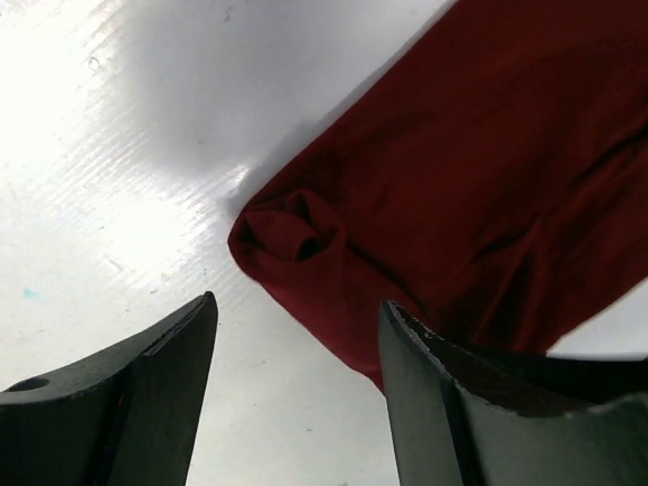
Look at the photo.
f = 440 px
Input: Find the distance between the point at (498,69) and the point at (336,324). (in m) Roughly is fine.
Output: 0.14 m
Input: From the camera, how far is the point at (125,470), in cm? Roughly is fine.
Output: 8 cm
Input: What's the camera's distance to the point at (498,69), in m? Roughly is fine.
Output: 0.19 m
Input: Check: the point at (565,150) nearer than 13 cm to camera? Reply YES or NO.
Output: NO
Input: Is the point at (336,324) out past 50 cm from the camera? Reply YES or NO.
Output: NO
